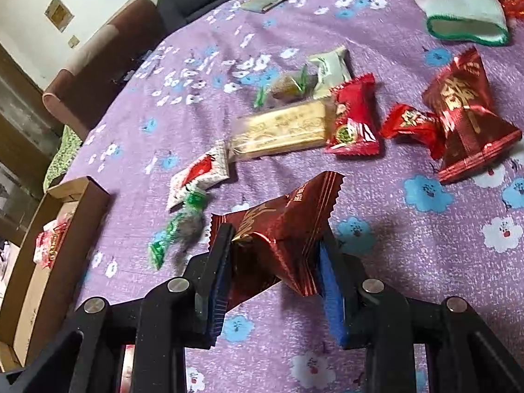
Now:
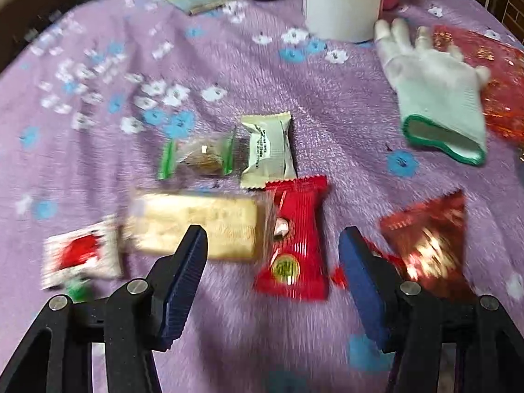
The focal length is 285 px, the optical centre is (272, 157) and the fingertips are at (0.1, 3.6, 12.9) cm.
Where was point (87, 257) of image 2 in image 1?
[203, 172]
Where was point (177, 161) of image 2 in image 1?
[266, 94]
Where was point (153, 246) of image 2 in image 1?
[252, 149]
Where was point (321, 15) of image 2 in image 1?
out of view
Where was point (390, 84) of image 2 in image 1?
[421, 8]
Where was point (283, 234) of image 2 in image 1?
[342, 113]
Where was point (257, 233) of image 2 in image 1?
[327, 122]
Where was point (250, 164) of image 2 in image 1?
[319, 83]
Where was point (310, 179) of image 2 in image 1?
[361, 78]
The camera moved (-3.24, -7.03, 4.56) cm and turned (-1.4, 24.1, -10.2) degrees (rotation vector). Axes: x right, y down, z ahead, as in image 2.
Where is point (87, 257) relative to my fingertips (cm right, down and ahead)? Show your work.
Same point in image 1: (203, 172)
Lens distortion: too large to triangulate
Depth by eye ≈ 13.5 cm
Right of the camera ≈ -10.9 cm
Down from the camera ≈ 5.9 cm
Offset = (right, down, depth) - fingertips = (-10.9, 5.9, 13.5) - (0.1, 3.6, 12.9) = (-11.0, 2.3, 0.6) cm
Between the fingers? no
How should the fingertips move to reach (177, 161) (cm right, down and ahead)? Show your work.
Same point in image 1: (266, 94)
Lens distortion: small
With the camera's turn undone = (266, 94) rotated by (1.4, -24.1, 10.2) degrees = (151, 69)
Disparity in y = 69 - 161 = -92 px
Pixels from centre = 69 - 157 = -88 px
Depth = (focal length * move down - pixels from centre * move ahead) / disparity = (285 * (-7.03) - (-88) * 4.56) / (-92) = (-2003.55 - (-401.28)) / (-92) = -1602.27 / (-92) = 17.4 cm
Right of the camera ≈ -6.0 cm
Down from the camera ≈ 0.3 cm
Offset = (right, down, depth) - fingertips = (-6.0, 0.3, 17.4) - (0.1, 3.6, 12.9) = (-6.1, -3.3, 4.5) cm
Between the fingers? no
